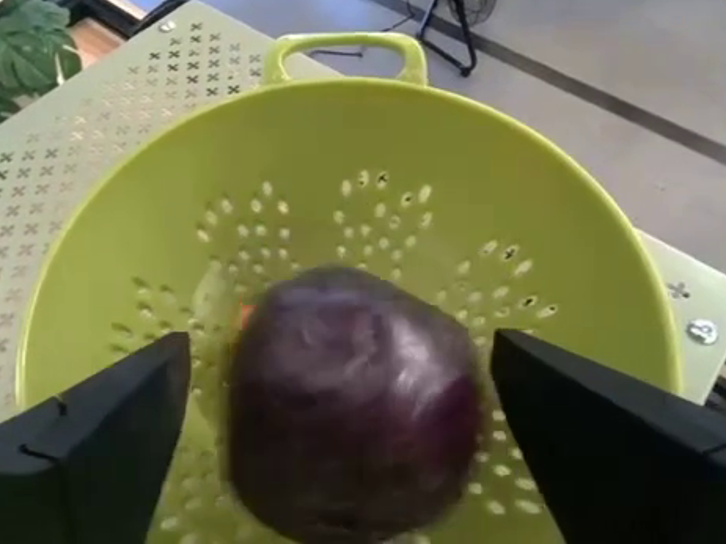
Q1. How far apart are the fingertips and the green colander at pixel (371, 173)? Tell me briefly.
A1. Close to 8 centimetres.

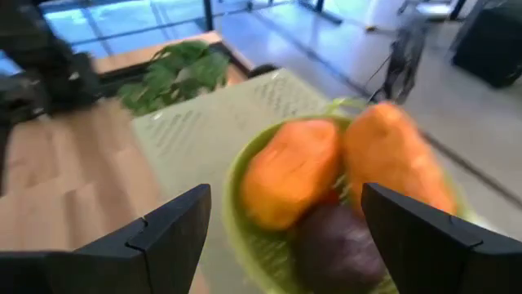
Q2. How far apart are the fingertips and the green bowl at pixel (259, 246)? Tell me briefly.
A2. Close to 8 centimetres.

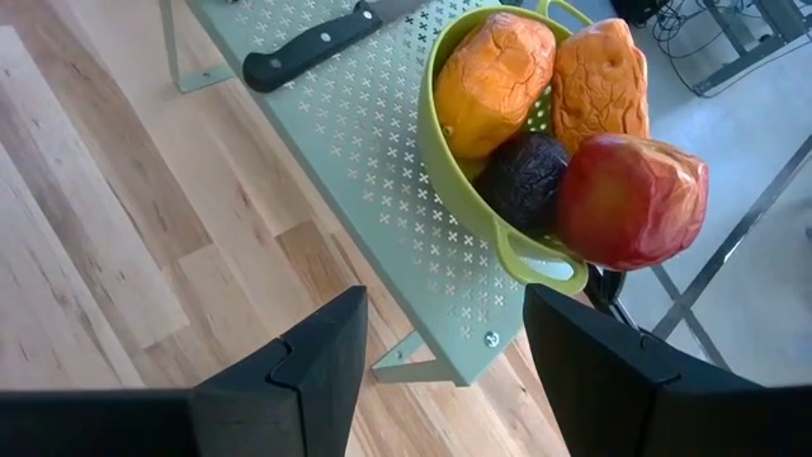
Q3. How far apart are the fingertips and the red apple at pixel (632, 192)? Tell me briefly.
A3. Close to 10 centimetres.

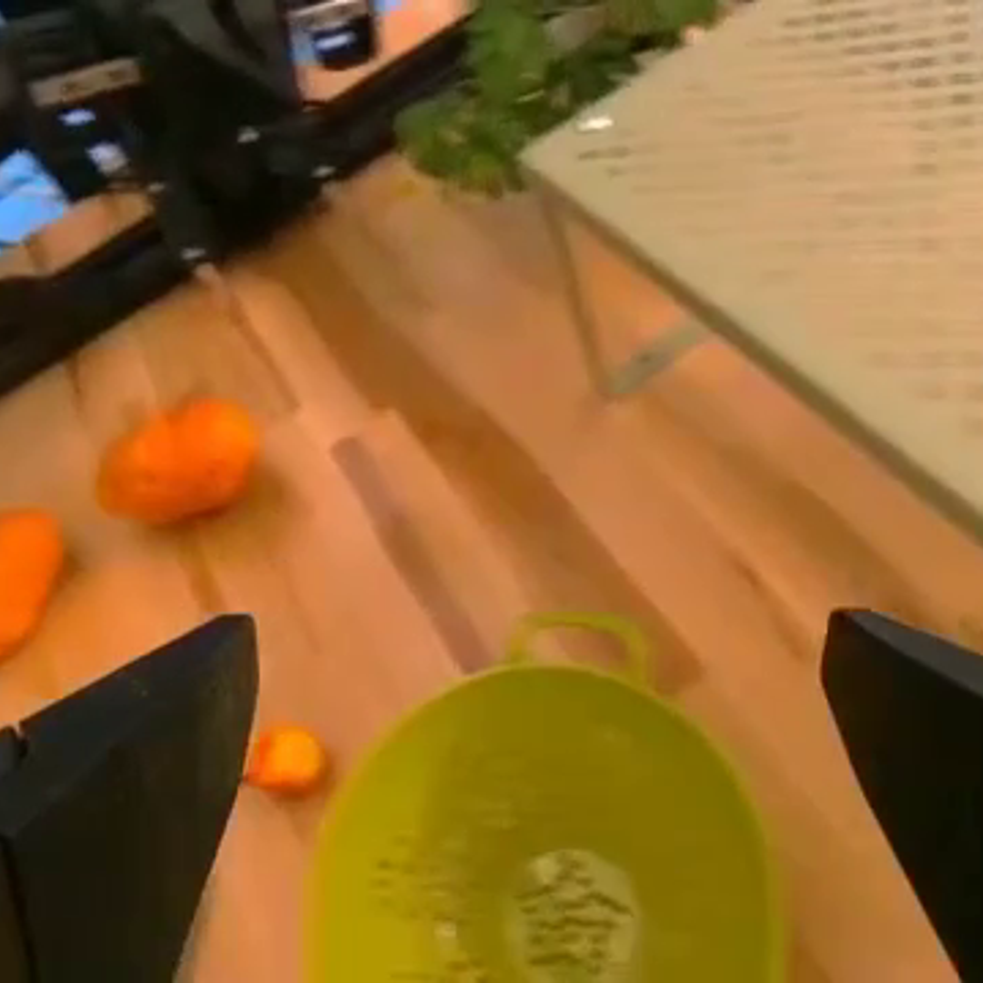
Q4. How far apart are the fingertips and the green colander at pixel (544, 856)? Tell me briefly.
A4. Close to 26 centimetres.

